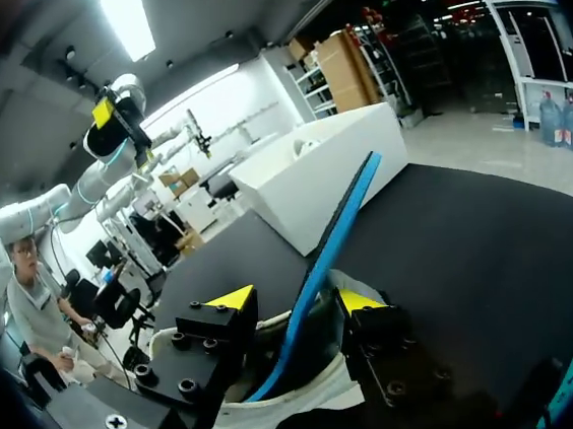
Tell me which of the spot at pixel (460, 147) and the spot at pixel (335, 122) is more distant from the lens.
the spot at pixel (460, 147)

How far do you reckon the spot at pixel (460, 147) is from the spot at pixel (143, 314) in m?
3.82 m

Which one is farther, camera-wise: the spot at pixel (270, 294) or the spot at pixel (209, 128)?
the spot at pixel (209, 128)

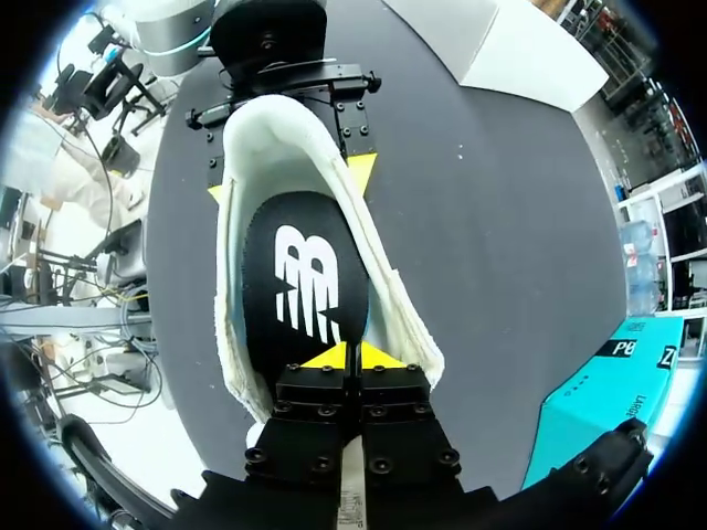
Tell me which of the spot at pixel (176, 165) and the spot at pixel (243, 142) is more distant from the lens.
the spot at pixel (176, 165)

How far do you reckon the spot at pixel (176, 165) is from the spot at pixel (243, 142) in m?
0.20 m

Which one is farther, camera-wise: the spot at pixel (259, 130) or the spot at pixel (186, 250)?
the spot at pixel (186, 250)

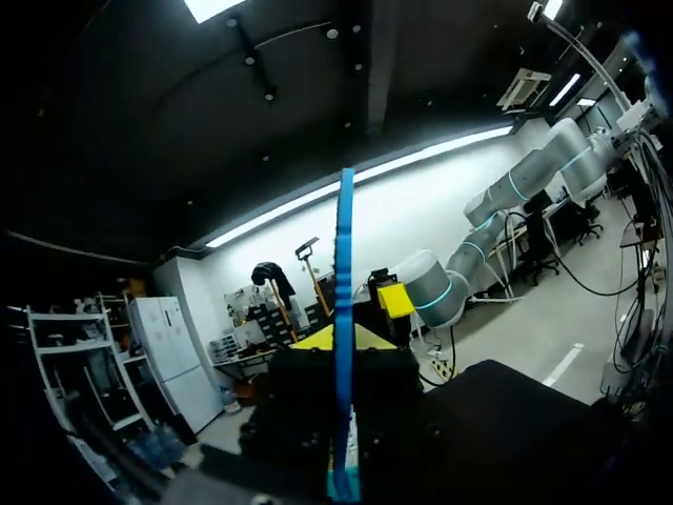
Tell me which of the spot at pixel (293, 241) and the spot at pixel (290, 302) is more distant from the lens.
the spot at pixel (293, 241)

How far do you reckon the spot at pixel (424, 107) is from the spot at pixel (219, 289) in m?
4.71 m

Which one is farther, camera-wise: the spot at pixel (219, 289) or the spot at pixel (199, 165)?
the spot at pixel (219, 289)

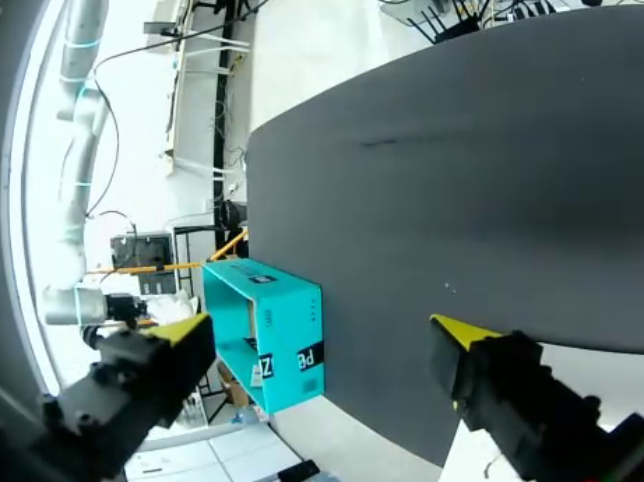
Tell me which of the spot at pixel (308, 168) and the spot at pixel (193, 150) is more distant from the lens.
the spot at pixel (193, 150)

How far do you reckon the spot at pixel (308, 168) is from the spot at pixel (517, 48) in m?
0.48 m

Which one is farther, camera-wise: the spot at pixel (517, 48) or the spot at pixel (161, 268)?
the spot at pixel (161, 268)

